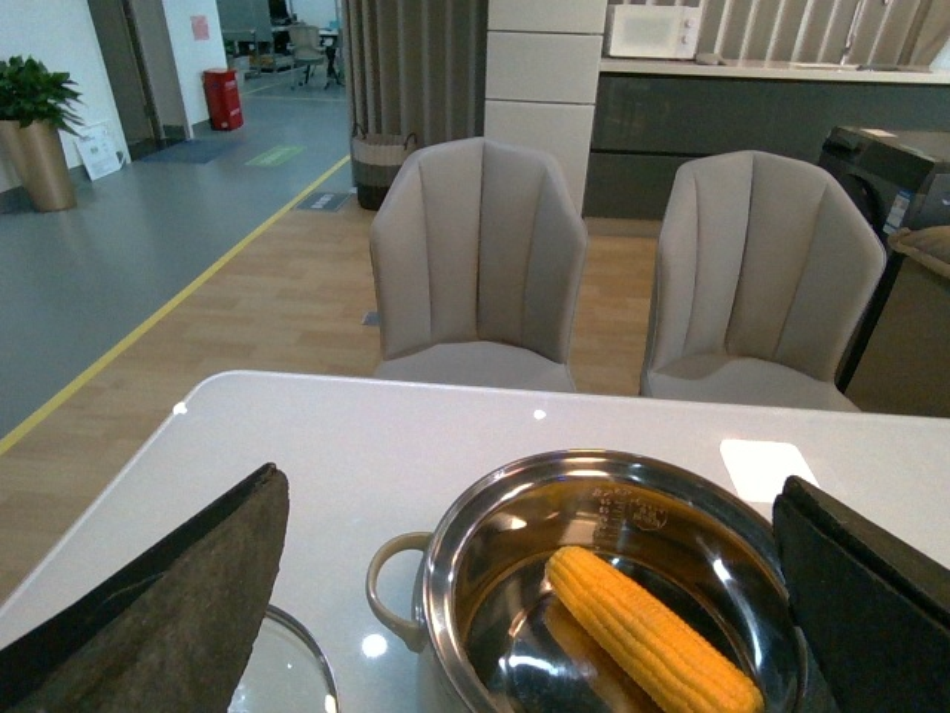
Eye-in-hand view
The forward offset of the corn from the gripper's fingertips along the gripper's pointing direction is 0.17 m.
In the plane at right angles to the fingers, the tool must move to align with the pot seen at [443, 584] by 0.03 m to the left and 0.23 m down.
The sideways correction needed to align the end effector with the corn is 0.10 m to the right.
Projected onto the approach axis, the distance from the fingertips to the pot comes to 0.17 m.
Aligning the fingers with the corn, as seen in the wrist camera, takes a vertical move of 0.27 m down.
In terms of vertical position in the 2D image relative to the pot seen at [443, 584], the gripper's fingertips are further up.
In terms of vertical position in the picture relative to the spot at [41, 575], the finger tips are further up.
